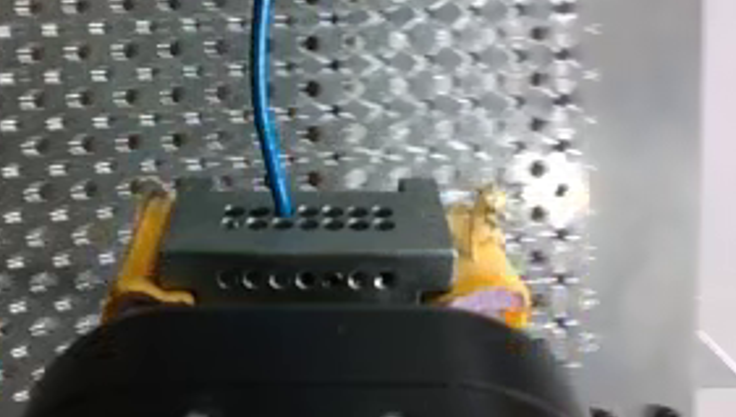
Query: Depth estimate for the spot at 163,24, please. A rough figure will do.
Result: 0.33 m
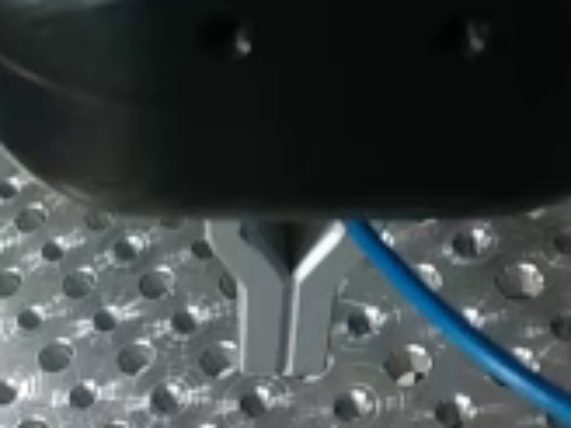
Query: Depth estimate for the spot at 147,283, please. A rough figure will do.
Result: 0.24 m
